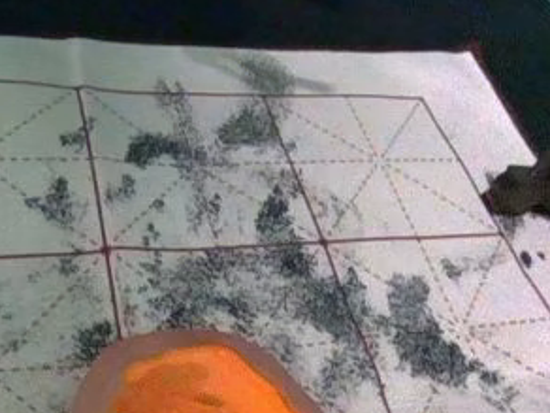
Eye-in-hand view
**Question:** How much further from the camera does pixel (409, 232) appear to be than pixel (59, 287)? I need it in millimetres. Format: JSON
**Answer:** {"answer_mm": 75}

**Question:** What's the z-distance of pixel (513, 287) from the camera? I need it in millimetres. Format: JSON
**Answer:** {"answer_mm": 350}

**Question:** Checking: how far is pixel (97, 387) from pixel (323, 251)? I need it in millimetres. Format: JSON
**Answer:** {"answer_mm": 127}

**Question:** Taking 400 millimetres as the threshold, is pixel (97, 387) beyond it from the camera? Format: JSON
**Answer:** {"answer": false}

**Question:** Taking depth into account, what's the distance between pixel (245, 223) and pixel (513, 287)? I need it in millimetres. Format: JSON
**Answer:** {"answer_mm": 128}

